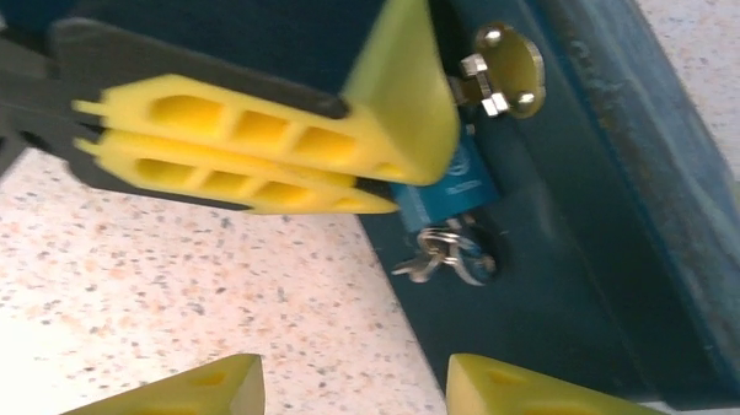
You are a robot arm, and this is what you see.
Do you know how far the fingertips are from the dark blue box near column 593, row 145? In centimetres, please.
6.4 centimetres in a straight line.
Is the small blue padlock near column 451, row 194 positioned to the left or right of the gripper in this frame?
Confirmed: right.
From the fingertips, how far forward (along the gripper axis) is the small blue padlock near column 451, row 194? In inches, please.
Roughly 0.9 inches.
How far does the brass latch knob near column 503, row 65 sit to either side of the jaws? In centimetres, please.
3.1 centimetres right.
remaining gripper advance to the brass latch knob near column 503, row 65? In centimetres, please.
3.5 centimetres.
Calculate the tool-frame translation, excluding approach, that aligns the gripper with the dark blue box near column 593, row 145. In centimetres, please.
To line the gripper up with the dark blue box near column 593, row 145 in its own frame, it should move 4.6 centimetres right and 4.1 centimetres up.
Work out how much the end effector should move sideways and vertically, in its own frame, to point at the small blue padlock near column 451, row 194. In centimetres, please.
The gripper should go 2.0 centimetres right and 2.8 centimetres up.
